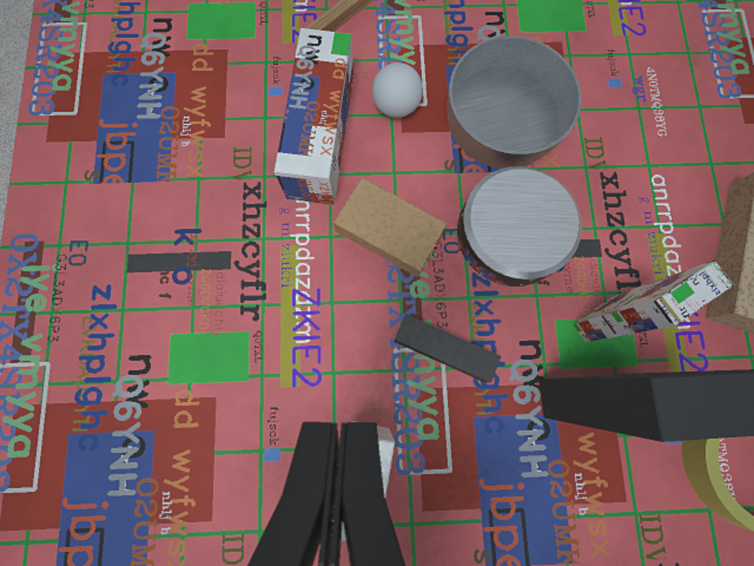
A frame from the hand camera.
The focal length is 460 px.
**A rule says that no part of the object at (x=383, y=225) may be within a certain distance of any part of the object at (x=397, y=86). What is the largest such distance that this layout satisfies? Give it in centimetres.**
approximately 5.9 cm

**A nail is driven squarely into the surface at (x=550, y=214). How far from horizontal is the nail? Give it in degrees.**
approximately 90°

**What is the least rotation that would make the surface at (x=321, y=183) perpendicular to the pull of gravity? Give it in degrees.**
approximately 89°

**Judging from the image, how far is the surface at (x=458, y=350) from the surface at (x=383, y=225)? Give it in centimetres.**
approximately 10.5 cm

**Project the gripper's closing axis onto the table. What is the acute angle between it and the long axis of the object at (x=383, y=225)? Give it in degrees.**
approximately 29°

